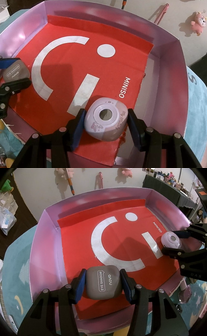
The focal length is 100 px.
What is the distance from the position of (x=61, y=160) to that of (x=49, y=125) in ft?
0.28

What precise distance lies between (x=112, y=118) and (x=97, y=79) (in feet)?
0.23

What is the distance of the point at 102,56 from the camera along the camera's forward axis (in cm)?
16.5

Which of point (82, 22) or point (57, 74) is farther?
point (82, 22)

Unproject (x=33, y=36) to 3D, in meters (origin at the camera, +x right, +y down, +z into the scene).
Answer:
(-0.170, -0.117, 0.173)

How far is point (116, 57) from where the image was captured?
0.17m

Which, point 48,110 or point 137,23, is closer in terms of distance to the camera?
point 48,110

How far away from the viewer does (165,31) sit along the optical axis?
128 millimetres

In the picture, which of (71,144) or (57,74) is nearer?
(71,144)

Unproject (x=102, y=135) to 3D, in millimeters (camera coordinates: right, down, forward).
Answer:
(-1, 52, 88)

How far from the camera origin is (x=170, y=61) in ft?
0.46

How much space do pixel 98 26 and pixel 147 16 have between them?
3.211 ft

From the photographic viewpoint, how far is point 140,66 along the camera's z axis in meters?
0.16

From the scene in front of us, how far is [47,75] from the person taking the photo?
141mm

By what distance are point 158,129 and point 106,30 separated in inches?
7.36

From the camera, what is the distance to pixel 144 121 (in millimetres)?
131

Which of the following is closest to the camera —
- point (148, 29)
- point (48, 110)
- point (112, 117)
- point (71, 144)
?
point (71, 144)

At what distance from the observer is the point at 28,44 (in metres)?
0.16

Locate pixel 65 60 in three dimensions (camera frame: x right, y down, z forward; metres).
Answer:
(-0.065, -0.040, 0.156)

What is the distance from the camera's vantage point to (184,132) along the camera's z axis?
61 millimetres

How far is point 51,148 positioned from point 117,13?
0.661ft

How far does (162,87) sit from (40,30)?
29.5cm

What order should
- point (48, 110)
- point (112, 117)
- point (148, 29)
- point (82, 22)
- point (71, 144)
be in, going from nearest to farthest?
point (71, 144) < point (112, 117) < point (48, 110) < point (148, 29) < point (82, 22)
